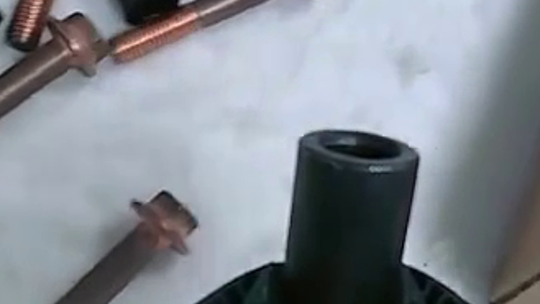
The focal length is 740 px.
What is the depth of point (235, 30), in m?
0.23
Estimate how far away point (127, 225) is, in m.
0.20
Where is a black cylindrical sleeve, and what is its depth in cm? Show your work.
Location: (353, 227)
Endpoints: (287, 246), (401, 260)
Size in pixels = √((401 - 287)² + (260 - 246)²) = 115 px
Physical size ≈ 1.8 cm
Distance from the camera = focal length × physical size / size in pixels = 740 × 1.8 / 115 = 11.6 cm
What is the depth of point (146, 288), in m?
0.20
